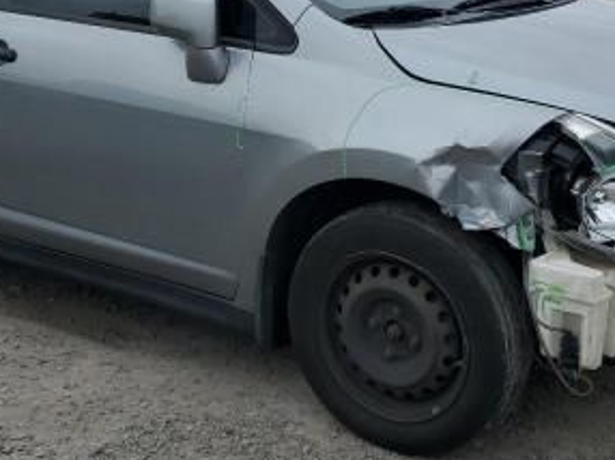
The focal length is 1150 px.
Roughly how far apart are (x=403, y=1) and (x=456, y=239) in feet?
3.12

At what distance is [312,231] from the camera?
11.6 ft

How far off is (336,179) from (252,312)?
577mm

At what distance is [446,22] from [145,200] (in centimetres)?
112

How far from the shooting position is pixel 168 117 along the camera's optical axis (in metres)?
3.57

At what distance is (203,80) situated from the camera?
347 centimetres

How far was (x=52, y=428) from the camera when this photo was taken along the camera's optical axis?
3619 mm

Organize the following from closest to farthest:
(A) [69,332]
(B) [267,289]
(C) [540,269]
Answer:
(C) [540,269] < (B) [267,289] < (A) [69,332]

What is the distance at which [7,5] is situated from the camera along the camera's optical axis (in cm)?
401

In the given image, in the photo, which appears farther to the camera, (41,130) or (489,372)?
(41,130)

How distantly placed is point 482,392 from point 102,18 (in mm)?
1743

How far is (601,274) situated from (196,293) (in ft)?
4.40

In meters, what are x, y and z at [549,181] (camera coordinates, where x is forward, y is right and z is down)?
(3.06, 0.64, -0.13)

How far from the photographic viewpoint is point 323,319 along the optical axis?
3.43 m

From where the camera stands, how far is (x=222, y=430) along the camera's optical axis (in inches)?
142

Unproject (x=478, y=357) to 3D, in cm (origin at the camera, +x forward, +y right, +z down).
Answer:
(313, 46, 34)

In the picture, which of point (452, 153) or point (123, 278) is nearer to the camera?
point (452, 153)

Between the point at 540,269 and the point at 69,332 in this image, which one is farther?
the point at 69,332

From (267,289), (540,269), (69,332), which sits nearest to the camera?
(540,269)

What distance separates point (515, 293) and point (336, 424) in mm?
815

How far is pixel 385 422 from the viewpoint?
3391mm

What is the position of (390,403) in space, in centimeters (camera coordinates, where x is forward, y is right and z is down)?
(339, 24, 50)

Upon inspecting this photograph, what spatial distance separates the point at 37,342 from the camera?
167 inches
